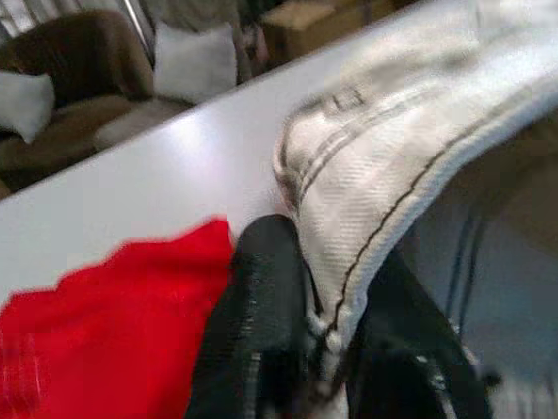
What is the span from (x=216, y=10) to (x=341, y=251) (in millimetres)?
1174

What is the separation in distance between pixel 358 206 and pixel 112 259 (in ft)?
0.839

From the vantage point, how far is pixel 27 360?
0.713ft

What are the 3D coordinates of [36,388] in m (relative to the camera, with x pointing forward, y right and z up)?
(0.199, -0.119, -0.088)

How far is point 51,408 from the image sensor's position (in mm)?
187

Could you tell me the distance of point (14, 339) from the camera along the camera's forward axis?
0.768 ft

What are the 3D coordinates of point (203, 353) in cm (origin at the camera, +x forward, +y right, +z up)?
(6.1, -1.1, -2.1)

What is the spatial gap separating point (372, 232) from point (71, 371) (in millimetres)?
197

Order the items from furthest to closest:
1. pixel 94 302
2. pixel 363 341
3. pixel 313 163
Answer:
pixel 94 302 → pixel 313 163 → pixel 363 341

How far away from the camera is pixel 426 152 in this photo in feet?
0.208

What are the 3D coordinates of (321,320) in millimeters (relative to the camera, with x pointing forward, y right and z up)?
(64, 7, -17)

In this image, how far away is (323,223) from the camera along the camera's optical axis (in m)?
0.072

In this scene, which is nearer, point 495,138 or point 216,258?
point 495,138

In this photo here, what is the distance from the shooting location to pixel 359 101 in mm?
101

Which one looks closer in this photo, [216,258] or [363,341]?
[363,341]

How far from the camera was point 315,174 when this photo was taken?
8.4cm

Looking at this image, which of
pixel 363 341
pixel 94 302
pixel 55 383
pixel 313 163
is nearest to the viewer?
pixel 363 341

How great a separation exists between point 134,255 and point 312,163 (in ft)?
0.715

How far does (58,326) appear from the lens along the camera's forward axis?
0.234m

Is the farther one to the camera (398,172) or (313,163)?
(313,163)

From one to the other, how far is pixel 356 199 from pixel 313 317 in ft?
0.067

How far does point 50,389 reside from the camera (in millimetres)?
195
